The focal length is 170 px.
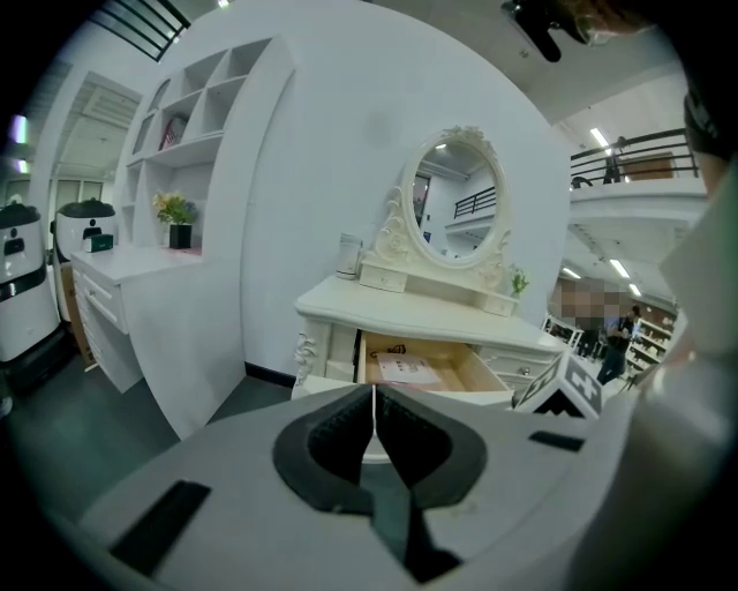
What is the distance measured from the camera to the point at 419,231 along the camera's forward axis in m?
0.715

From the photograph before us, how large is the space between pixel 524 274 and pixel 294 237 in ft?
3.660

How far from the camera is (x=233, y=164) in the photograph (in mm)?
506

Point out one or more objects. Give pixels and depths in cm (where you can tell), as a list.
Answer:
- open drawer (421, 371): 42.7 cm
- oval mirror (458, 197)

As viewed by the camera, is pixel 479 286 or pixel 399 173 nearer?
pixel 399 173

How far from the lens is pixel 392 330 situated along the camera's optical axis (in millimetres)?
362

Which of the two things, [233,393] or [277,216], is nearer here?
[277,216]

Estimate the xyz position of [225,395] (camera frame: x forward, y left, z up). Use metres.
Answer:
(0.728, 0.830, -0.570)

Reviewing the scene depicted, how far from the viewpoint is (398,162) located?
0.665 meters

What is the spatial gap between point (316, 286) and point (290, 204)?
492 mm

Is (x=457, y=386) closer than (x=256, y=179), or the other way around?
(x=457, y=386)

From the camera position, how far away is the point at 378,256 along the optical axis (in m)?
0.735

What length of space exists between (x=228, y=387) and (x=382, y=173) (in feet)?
4.565

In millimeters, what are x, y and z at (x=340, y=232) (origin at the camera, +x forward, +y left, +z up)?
(751, 139, 285)

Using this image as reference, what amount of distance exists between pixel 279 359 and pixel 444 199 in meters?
1.241

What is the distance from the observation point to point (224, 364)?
2.380 ft

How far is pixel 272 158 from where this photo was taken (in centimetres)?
64.3

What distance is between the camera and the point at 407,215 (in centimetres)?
68.8
